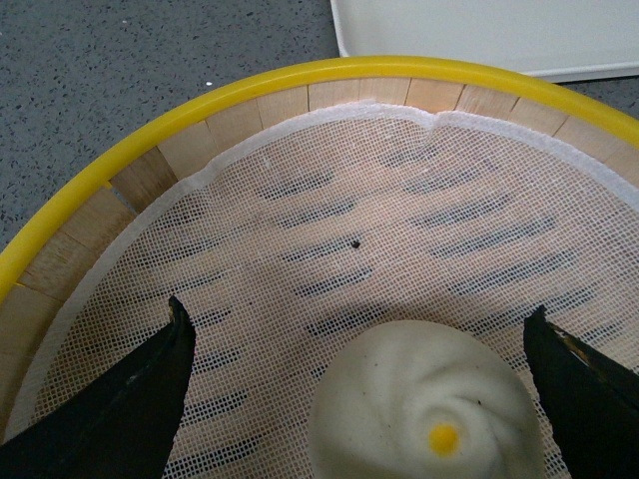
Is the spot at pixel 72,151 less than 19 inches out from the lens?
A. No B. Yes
B
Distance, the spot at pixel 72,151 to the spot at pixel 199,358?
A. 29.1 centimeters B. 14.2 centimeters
B
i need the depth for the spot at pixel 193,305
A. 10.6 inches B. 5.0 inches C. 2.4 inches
B
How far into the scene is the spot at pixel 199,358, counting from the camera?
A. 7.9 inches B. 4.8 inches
B
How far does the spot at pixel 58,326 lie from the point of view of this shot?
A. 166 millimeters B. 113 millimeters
B
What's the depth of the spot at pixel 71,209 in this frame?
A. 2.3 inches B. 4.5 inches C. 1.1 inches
B
